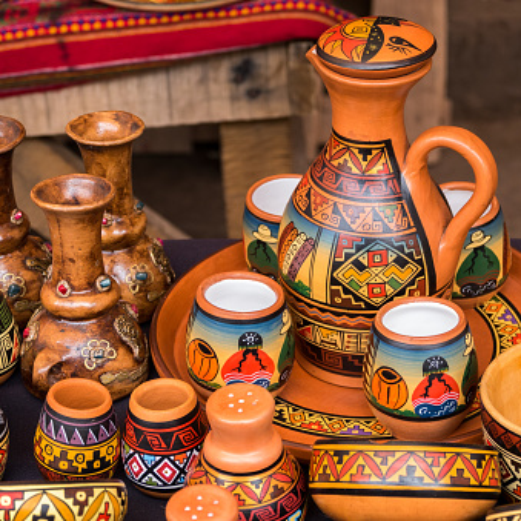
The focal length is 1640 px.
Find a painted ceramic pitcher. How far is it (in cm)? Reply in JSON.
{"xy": [371, 199], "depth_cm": 94.7}
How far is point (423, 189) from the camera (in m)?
0.957
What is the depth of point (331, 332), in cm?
97.4
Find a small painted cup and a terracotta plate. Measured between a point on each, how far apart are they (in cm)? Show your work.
Small painted cup: at (420, 368), depth ≈ 90.0 cm
Terracotta plate: at (346, 403), depth ≈ 98.3 cm
Offset across the image ≈ 5.0 cm
Depth offset = 98.3 − 90.0 = 8.3 cm
Total distance = √(offset across the image² + depth offset²) = √(5.0² + 8.3²) = 9.7 cm
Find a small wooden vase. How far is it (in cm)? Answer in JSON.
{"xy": [80, 298], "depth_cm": 95.1}
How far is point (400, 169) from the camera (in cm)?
95.2
